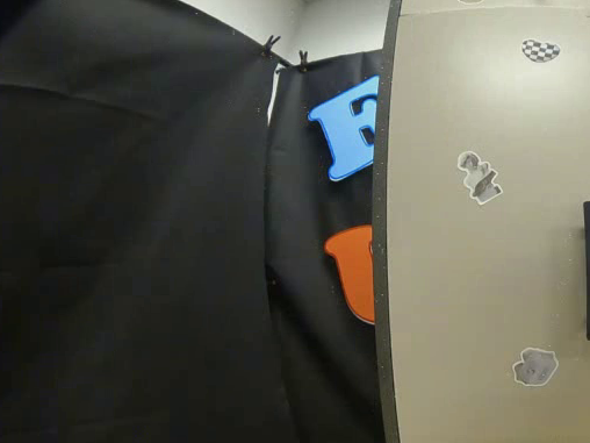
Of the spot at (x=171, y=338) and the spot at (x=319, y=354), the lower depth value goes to the spot at (x=171, y=338).
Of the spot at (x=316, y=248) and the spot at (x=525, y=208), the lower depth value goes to the spot at (x=525, y=208).
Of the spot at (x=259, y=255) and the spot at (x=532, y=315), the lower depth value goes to the spot at (x=532, y=315).
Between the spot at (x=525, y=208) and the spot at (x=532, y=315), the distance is 12.4 cm.
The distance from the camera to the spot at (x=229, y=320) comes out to 91.8 cm.
